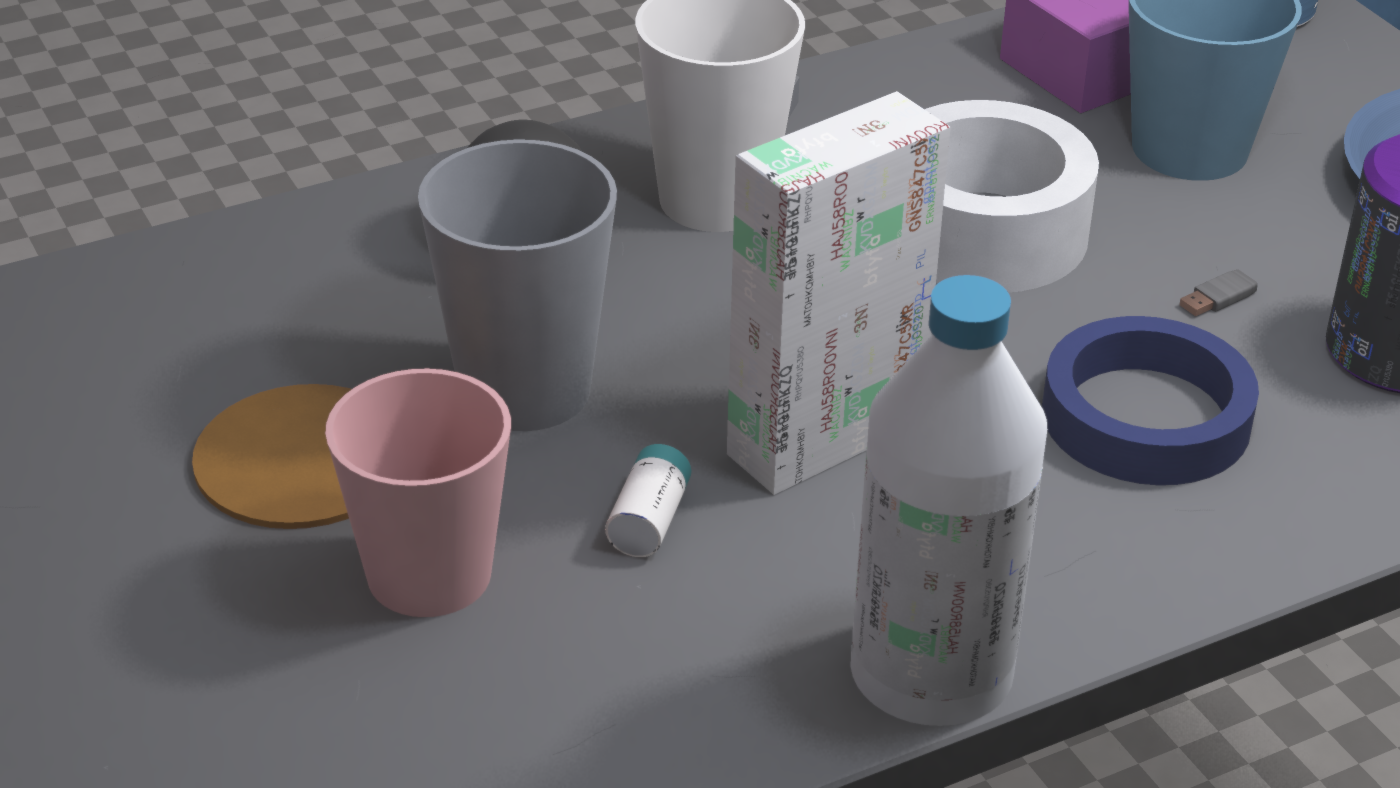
(1) What's the camera depth reading for the bottle at [948, 516] (inches)?
Solution: Approximately 36.9 inches.
(2) For this image, determine the depth of the spot at pixel [331, 304]. (Unit: inches)
Solution: Approximately 48.5 inches.
(3) quick q: the box at [829, 282] under 99 inches from the cam? Answer yes or no.
Solution: Yes.
(4) Check if the cup at [714, 95] is closer to camera than the spot at pixel [945, 26]. Answer yes or no.
Solution: Yes.
(5) Determine whether the spot at pixel [1185, 196] is located at a distance greater than 20 inches from the camera. Answer yes or no.
Solution: Yes.
(6) What's the distance from my viewpoint to the spot at pixel [646, 368] (inches)?
Solution: Approximately 47.0 inches.
(7) Can you estimate how far the box at [829, 282] is from the bottle at [948, 516] (inches)?
Solution: Approximately 6.5 inches.
